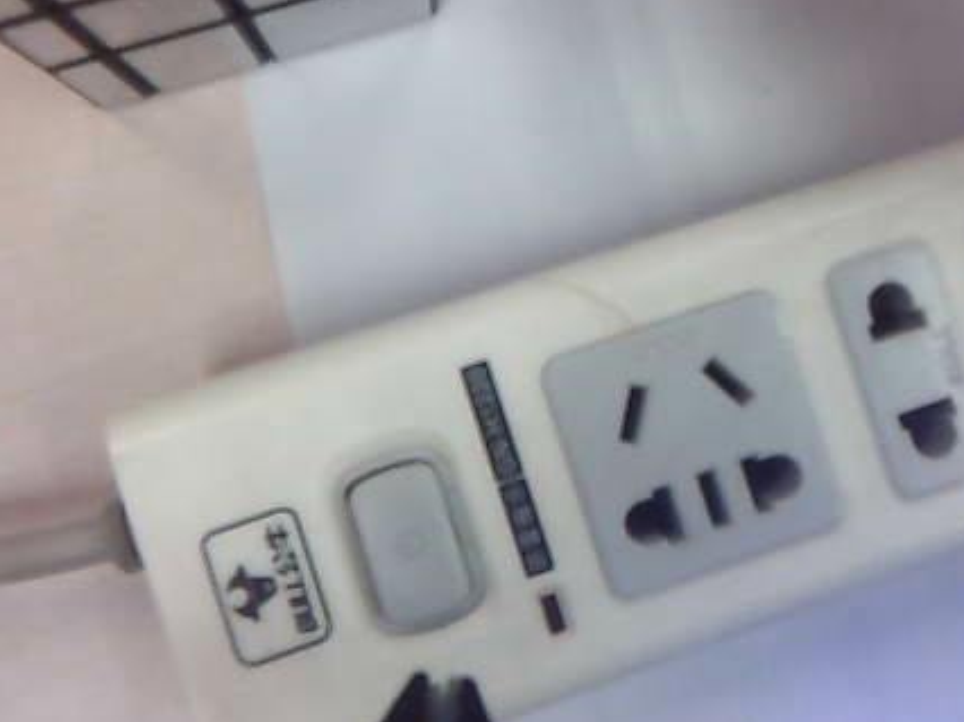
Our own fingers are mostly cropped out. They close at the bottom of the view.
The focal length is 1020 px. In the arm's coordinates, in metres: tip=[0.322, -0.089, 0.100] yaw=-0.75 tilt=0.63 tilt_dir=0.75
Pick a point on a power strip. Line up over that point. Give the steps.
Power strip: at (530, 485)
Where the gripper would land: (455, 608)
Offset right in the image ≈ 0.010 m
Offset up in the image ≈ 0.016 m
Image right, in the arm's axes = (cos(yaw), sin(yaw)) = (cos(-0.75), sin(-0.75)) = (0.732, -0.682)
Image up, in the arm's axes = (-sin(yaw), cos(yaw)) = (0.682, 0.732)
Move = offset right × image right + offset up × image up = 0.010 × (0.732, -0.682) + 0.016 × (0.682, 0.732) = (0.018, 0.005) m
Goal = tip + move = (0.322, -0.089) + (0.018, 0.005) = (0.340, -0.084) m
Length of the move = √(0.018² + 0.005²) = 0.019 m
Lined up to begin with (within 0.02 m)? 0.019 < 0.02, so yes
